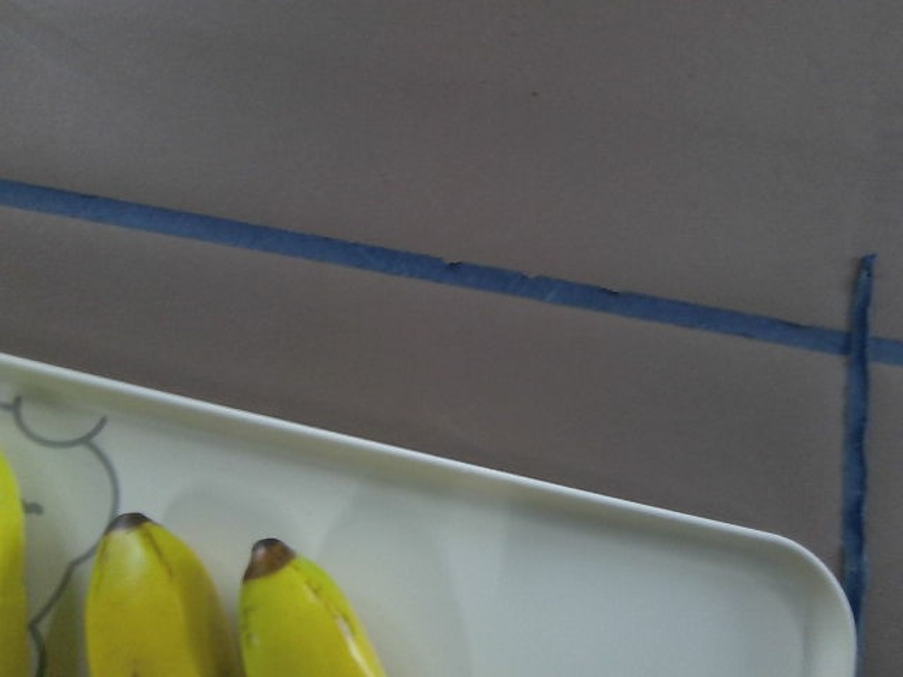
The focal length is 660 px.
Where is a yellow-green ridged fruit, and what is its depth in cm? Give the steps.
Location: (155, 619)
Edge pixels: (88, 595), (217, 595)
Span in the image = 217 - 88 = 129 px
Actual span ~ 3.5 cm
Distance from the camera = focal length * actual span / span in the image = 660 * 3.5 / 129 = 17.9 cm
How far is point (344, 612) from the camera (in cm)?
18.5
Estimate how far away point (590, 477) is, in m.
0.234
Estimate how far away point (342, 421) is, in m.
0.230
